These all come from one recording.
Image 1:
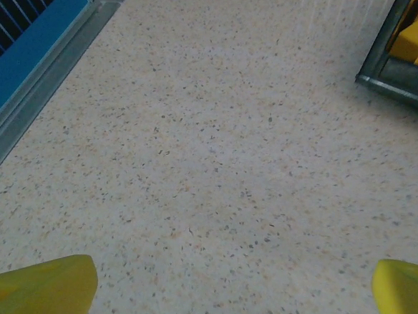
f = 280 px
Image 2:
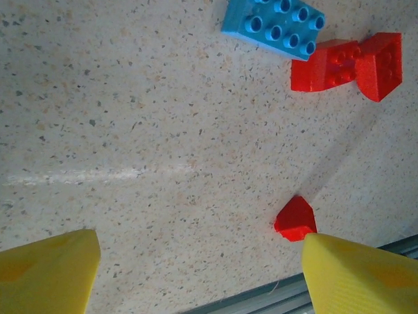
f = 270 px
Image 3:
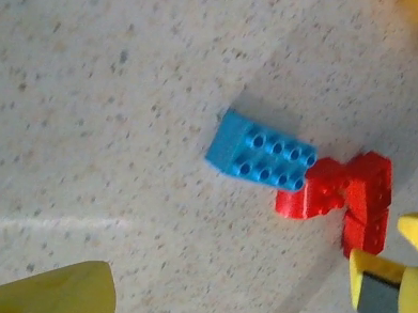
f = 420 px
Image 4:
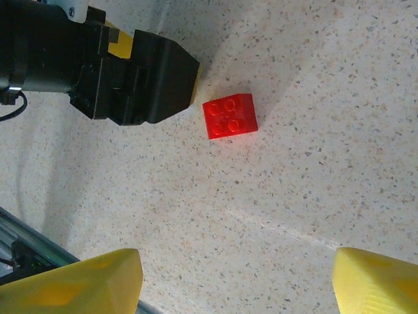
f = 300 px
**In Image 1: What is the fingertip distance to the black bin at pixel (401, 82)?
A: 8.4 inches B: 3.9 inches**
A

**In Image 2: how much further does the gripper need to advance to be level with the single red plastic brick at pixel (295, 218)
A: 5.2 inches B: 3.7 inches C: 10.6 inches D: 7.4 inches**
A

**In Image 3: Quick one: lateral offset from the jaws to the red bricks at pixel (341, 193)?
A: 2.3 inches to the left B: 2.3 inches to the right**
B

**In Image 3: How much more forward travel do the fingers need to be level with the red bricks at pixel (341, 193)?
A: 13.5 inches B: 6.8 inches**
B

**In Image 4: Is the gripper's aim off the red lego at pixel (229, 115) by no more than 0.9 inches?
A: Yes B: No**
A

